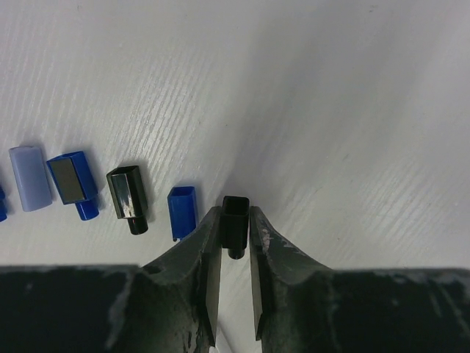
jaw tip to the black cap at (x=235, y=210) distance (centimeters):
1.5
